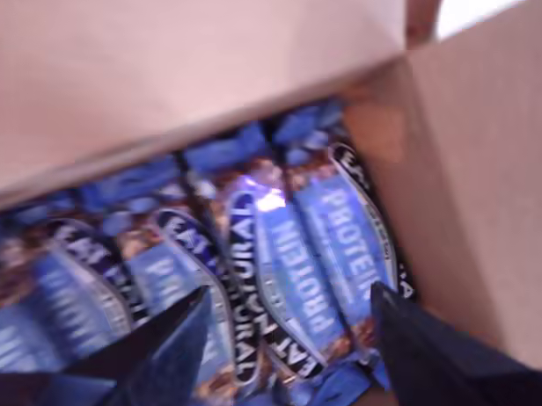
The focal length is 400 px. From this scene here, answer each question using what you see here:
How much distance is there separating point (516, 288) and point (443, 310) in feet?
0.144

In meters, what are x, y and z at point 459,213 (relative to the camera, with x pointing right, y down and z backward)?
(0.069, 0.004, -0.144)

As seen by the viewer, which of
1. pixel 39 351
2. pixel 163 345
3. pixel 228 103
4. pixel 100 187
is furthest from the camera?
pixel 100 187

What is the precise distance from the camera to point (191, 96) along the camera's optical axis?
117 millimetres

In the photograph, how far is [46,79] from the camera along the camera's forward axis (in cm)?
9.9

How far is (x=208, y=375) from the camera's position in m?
0.185

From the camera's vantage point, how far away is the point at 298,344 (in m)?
0.177

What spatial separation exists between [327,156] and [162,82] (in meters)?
0.094

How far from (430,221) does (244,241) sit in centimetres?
7.8

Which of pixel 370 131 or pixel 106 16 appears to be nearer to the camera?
pixel 106 16

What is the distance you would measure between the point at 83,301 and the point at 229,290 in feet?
0.207

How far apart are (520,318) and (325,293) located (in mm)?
76

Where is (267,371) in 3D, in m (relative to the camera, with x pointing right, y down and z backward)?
(-0.001, 0.082, -0.193)

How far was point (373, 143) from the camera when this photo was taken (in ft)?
0.578

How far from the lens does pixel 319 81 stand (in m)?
0.131

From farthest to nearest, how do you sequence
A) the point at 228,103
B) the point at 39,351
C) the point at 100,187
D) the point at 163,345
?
1. the point at 100,187
2. the point at 39,351
3. the point at 228,103
4. the point at 163,345

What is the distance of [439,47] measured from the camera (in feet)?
0.431

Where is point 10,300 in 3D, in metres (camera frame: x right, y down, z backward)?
(-0.098, 0.037, -0.151)

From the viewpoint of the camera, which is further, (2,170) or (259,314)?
(259,314)

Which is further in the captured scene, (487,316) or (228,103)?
(487,316)

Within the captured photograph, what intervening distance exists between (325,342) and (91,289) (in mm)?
106

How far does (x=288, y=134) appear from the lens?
0.184m

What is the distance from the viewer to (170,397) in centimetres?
9.9
